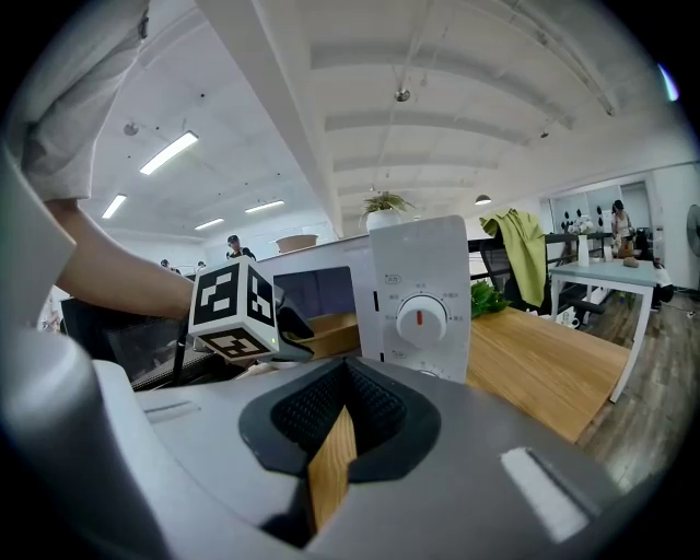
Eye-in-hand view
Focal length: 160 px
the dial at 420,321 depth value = 0.11 m
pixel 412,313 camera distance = 0.12 m
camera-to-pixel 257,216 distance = 5.17 m
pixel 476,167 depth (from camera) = 3.93 m
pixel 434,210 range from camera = 6.31 m
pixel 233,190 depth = 4.14 m
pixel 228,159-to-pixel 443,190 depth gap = 2.44 m
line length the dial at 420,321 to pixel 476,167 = 6.61 m
